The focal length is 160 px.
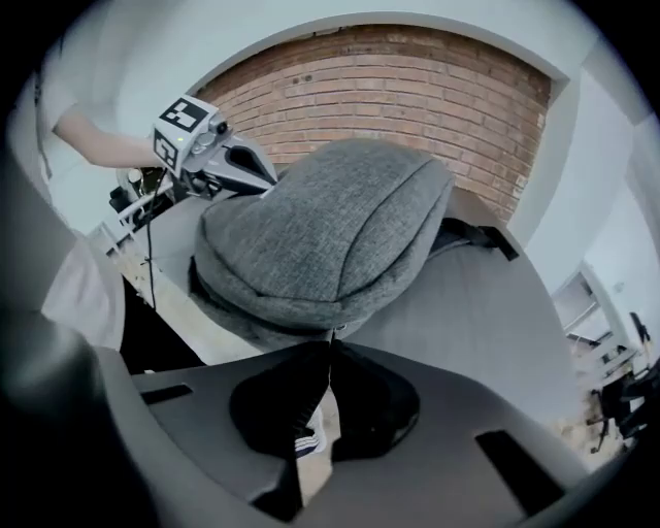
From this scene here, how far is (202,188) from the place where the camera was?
0.621 ft

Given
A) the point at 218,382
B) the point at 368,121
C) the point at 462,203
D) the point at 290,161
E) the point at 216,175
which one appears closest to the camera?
the point at 218,382

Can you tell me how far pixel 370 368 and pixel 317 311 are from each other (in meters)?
0.047

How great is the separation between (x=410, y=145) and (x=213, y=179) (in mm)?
730

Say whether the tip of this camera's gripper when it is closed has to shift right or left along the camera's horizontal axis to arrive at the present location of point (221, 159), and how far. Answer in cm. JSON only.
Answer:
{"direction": "left", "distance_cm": 14.1}

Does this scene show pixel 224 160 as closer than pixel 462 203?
Yes

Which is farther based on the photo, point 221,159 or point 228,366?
point 221,159

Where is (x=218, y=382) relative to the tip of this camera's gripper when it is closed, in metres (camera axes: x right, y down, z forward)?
(-0.036, -0.008, -0.063)

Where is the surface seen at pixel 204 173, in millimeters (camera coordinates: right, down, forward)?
(-168, -121, 156)

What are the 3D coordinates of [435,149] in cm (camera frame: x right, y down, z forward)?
(43.9, -48.7, 49.2)

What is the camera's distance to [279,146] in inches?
29.14

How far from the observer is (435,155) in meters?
0.508

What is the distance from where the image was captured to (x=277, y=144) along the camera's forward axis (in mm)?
735

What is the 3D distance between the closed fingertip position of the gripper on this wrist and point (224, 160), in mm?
244

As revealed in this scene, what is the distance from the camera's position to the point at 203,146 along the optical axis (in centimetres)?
13.6

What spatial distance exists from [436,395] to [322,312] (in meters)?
0.075

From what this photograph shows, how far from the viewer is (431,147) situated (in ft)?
1.630

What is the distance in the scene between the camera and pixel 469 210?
0.377 meters

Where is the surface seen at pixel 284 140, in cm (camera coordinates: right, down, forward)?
(-26.0, -68.6, 70.9)

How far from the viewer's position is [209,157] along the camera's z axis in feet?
0.493

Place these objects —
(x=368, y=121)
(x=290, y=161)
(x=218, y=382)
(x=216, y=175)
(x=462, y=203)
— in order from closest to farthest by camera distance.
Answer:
(x=218, y=382) → (x=216, y=175) → (x=462, y=203) → (x=368, y=121) → (x=290, y=161)

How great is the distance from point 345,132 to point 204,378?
0.862 m

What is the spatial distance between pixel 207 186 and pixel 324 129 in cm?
68.9

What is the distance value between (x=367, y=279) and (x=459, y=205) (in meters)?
0.526

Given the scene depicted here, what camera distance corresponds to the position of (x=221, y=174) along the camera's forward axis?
161 mm

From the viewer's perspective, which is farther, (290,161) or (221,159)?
(290,161)

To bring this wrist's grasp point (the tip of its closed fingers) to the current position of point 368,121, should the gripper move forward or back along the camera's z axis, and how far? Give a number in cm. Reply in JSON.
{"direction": "forward", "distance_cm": 41.7}
